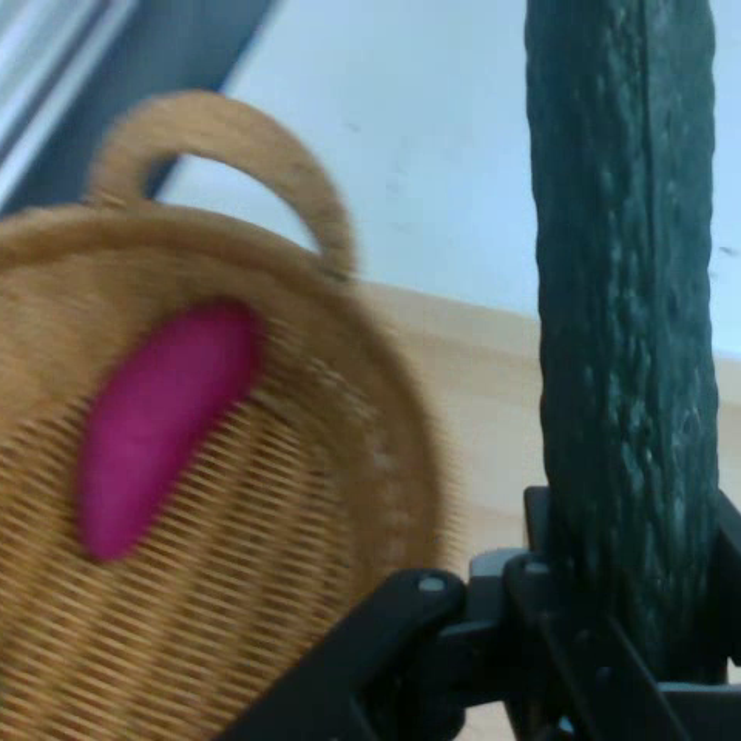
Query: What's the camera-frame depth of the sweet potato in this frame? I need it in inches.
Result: About 14.2 in.
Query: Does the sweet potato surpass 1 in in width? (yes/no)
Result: Yes.
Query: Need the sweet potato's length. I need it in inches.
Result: About 4.1 in.
